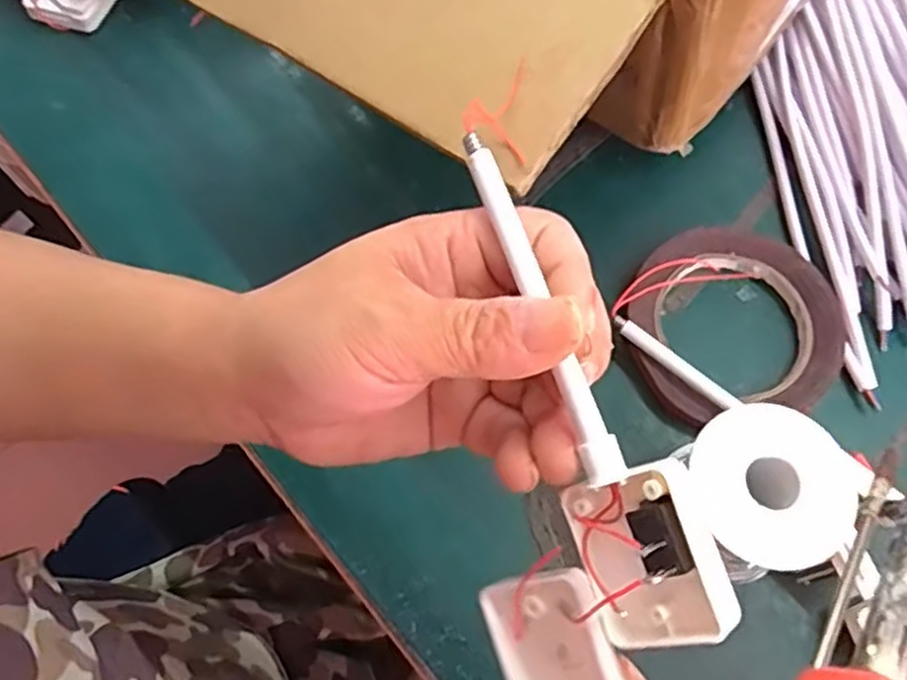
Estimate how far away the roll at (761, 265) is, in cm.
38.3
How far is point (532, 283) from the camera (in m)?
0.208
